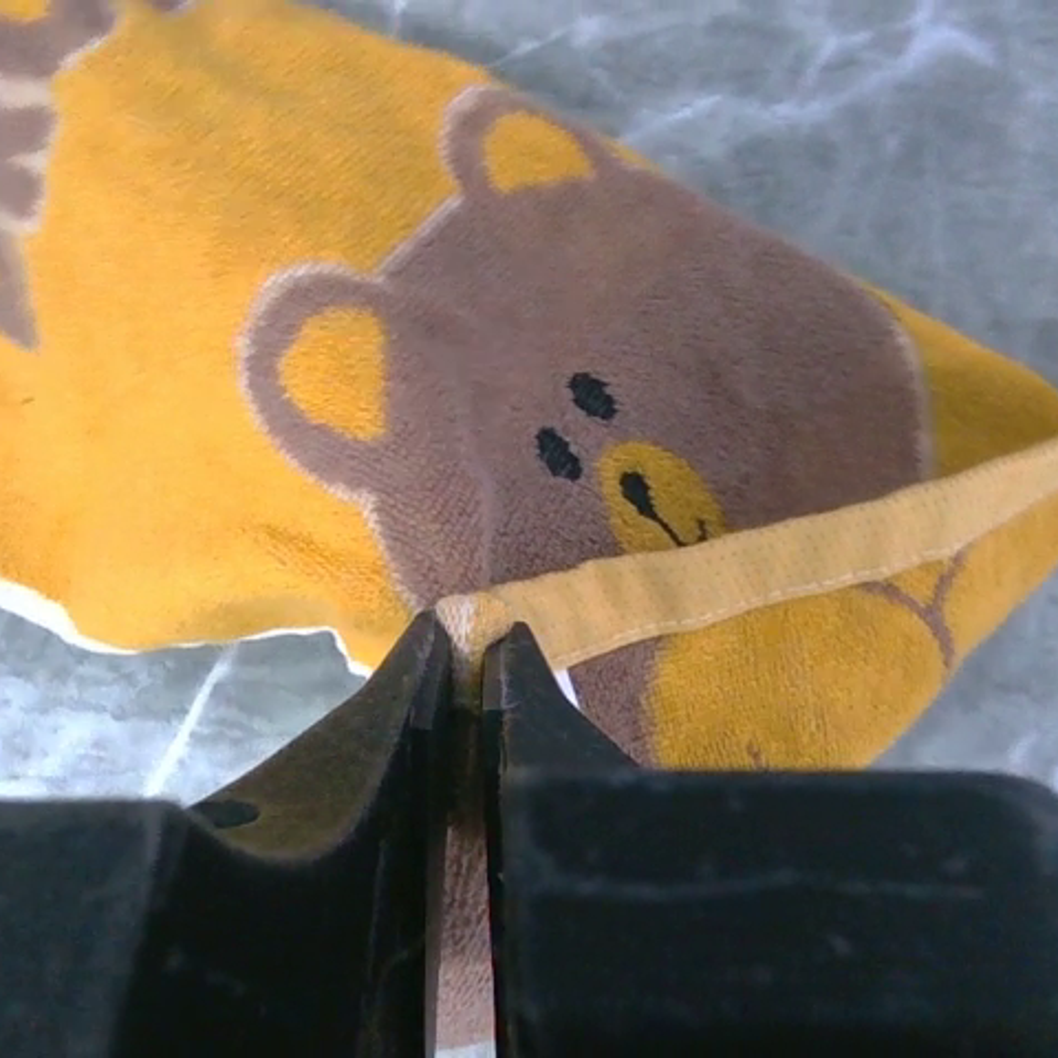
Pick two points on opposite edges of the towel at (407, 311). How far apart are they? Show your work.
Actual size ≈ 12.7 cm
Endpoints: (339, 635), (460, 61)
Size in pixels = sqrt((460 - 339)^2 + (635 - 61)^2) = 587 px
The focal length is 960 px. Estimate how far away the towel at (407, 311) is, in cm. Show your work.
Depth = focal length * actual size / size in pixels = 960 * 12.7 / 587 = 20.8 cm
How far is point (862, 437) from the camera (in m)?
0.209
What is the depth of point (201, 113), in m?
0.194
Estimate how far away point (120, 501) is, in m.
0.197
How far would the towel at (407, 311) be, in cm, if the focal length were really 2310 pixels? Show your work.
Depth = focal length * actual size / size in pixels = 2310 * 12.7 / 587 = 50.0 cm
